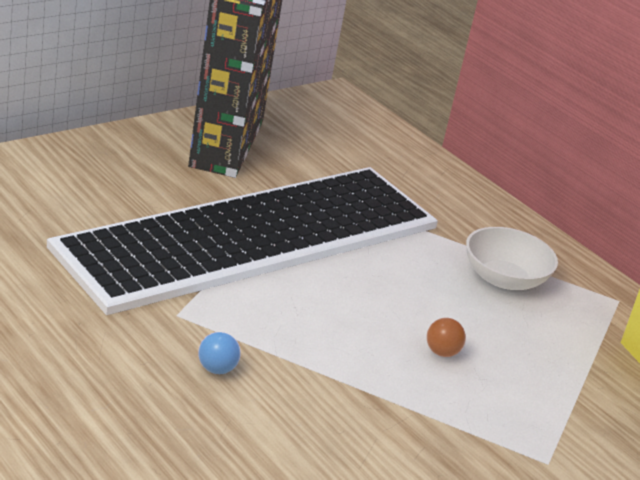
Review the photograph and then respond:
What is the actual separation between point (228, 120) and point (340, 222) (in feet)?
0.591

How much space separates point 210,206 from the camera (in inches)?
58.66

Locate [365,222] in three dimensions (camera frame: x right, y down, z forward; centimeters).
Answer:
(5.2, -2.0, 151.6)

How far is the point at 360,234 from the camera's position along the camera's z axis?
1.498 m

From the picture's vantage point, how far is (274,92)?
5.893ft

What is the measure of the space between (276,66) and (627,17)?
18.73 inches

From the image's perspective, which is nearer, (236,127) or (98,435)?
(98,435)

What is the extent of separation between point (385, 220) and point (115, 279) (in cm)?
34.2

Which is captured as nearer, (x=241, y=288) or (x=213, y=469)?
(x=213, y=469)

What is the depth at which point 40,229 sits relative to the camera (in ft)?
4.678

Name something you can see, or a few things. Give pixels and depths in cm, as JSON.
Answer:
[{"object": "keyboard", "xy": [236, 238], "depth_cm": 144.3}]

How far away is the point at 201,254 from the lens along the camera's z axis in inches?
55.35

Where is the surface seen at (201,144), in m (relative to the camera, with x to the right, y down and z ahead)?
(-0.139, -0.112, 1.570)

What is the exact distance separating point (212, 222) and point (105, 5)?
0.327 m

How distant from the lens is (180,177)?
1.566 metres

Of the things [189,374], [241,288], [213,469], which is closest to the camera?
[213,469]

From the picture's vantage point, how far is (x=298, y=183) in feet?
5.157

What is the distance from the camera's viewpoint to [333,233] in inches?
58.56
